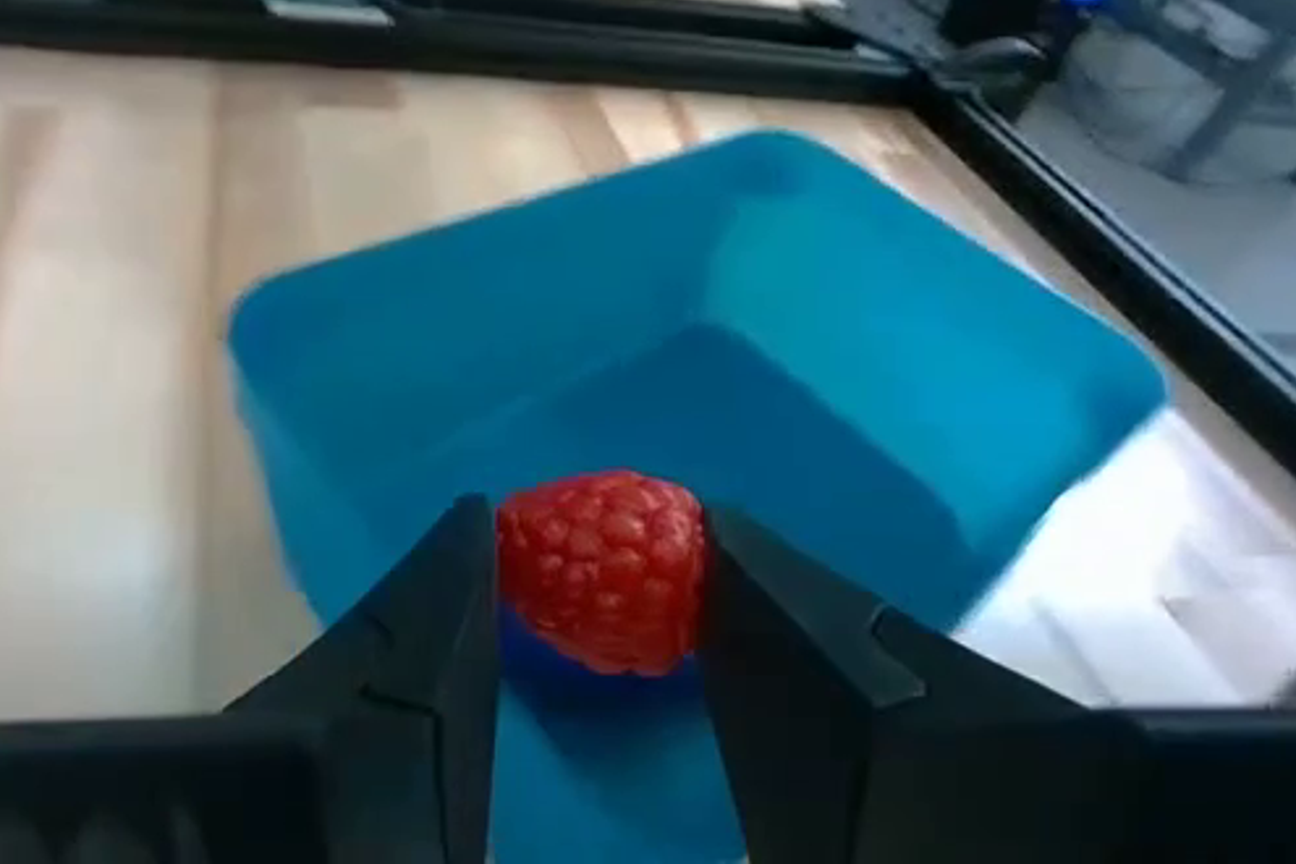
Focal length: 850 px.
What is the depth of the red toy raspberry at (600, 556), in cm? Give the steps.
Physical size ~ 2.4 cm
Edges: (600, 472), (600, 671)
Apparent size = 671 - 472 = 199 px
Distance from the camera = focal length * physical size / apparent size = 850 * 2.4 / 199 = 10.3 cm
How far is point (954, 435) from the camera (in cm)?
24.1
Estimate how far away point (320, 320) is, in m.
0.173
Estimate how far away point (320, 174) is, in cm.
30.8
